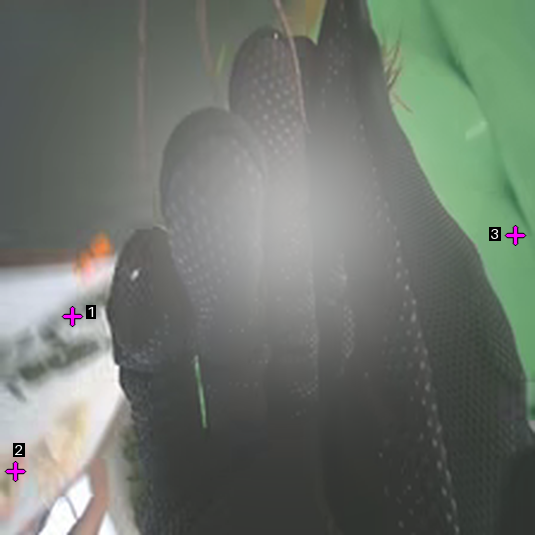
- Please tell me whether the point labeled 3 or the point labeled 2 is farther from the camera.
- the point labeled 3
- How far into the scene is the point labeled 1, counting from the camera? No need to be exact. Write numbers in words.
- twenty-four centimetres
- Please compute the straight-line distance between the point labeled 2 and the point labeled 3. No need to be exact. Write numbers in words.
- one hundred forty-five centimetres
